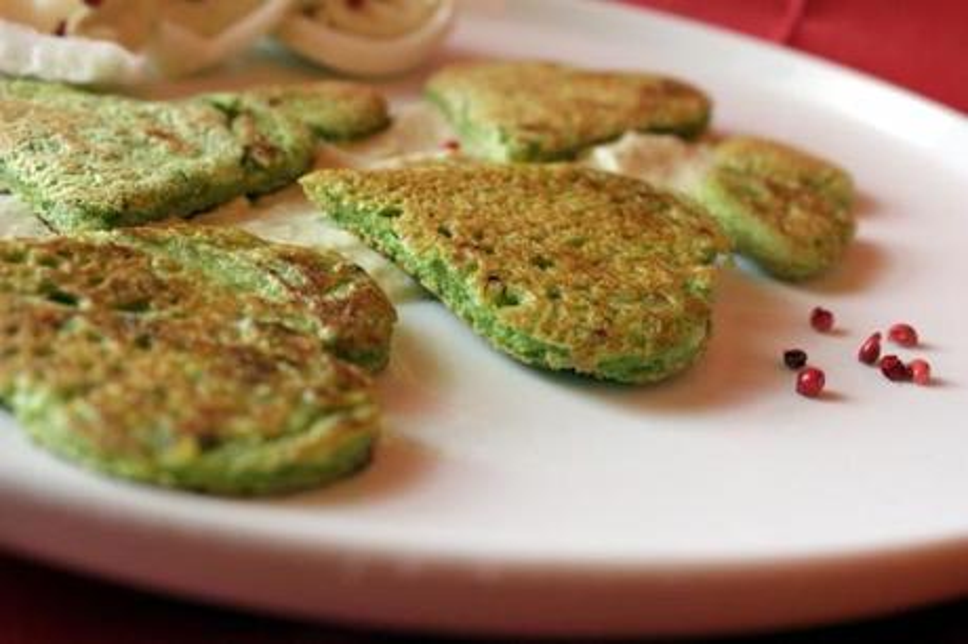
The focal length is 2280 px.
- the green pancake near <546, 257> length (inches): 2.9
